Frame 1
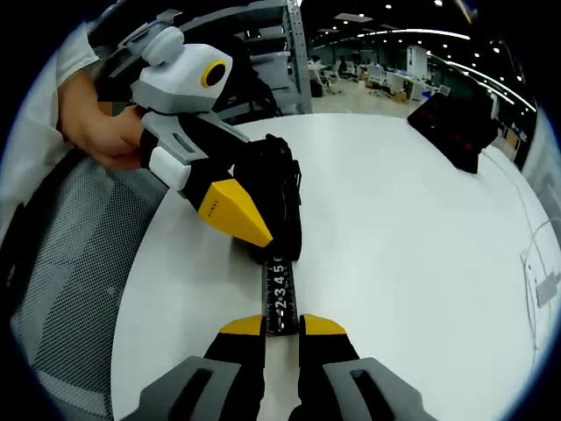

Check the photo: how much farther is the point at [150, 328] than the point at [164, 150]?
34mm
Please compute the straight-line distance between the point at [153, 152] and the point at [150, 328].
162mm
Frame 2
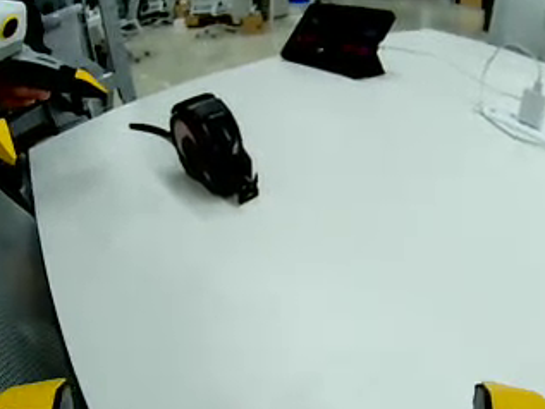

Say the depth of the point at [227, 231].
294mm
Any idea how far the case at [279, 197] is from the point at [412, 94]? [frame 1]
4372mm
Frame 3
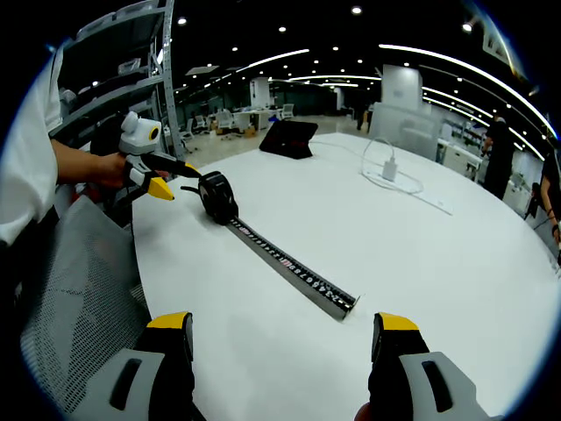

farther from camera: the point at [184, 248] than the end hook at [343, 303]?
yes
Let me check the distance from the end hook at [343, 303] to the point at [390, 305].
67mm
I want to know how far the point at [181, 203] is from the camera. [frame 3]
409mm
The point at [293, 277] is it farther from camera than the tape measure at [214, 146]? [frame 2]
no
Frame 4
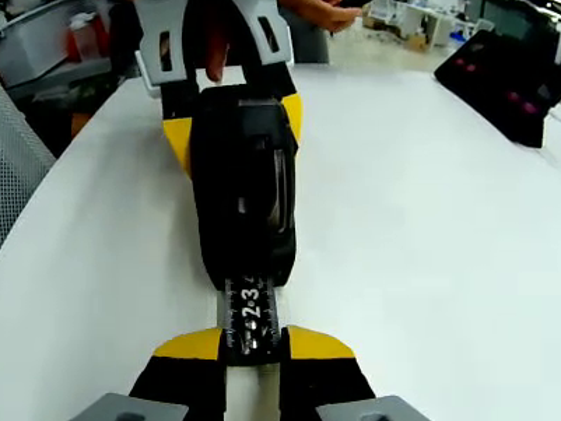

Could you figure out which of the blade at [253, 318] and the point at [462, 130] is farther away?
the point at [462, 130]
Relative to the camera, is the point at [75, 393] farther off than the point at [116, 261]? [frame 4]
no
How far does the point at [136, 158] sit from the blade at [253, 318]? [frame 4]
198mm
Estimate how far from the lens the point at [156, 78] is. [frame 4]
150mm
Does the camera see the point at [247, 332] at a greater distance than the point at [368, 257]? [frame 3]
no
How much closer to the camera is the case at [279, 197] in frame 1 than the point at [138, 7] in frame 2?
4659mm
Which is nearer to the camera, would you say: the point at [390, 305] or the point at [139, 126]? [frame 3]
the point at [390, 305]
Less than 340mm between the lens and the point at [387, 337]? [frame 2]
yes
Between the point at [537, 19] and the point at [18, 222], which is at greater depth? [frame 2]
the point at [537, 19]
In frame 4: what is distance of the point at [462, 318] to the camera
138mm
